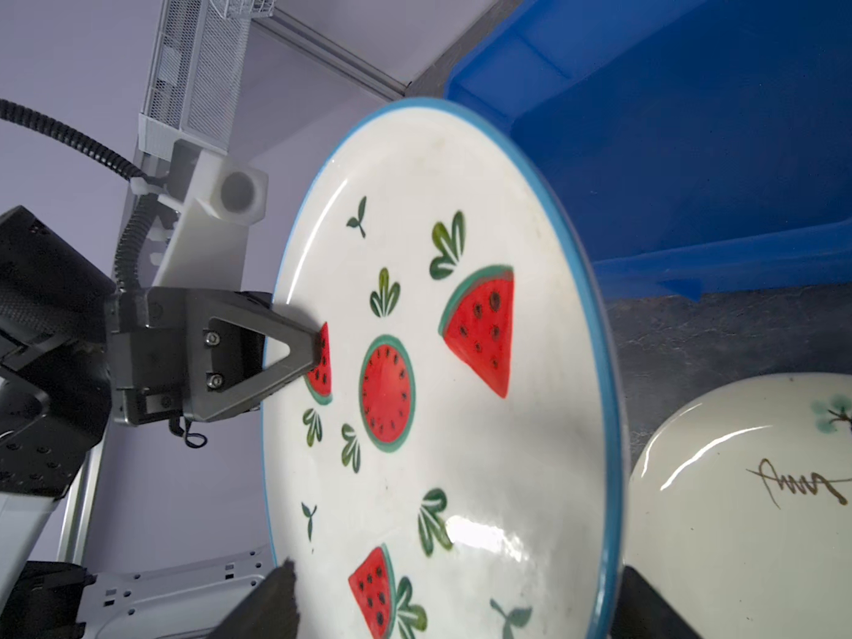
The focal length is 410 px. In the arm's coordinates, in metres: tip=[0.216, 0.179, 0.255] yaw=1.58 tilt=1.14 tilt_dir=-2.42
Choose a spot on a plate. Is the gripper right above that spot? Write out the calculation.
Plate: at (430, 414)
Going straight down, the gripper lands at: (505, 579)
Offset right in the picture ≈ -0.028 m
Offset up in the picture ≈ 0.042 m
Picture right, in the arm's axes = (cos(yaw), sin(yaw)) = (cos(1.58), sin(1.58)) = (-0.009, 1.000)
Picture up, in the arm's axes = (-sin(yaw), cos(yaw)) = (-1.000, -0.009)
Move = offset right × picture right + offset up × picture up = -0.028 × (-0.009, 1.000) + 0.042 × (-1.000, -0.009) = (-0.042, -0.028) m
New position = tip + move = (0.216, 0.179) + (-0.042, -0.028) = (0.174, 0.151) m
Distance to move = √((-0.042)² + (-0.028)²) = 0.050 m
Lined up (within 0.02 m)? 0.050 ≥ 0.02, so no
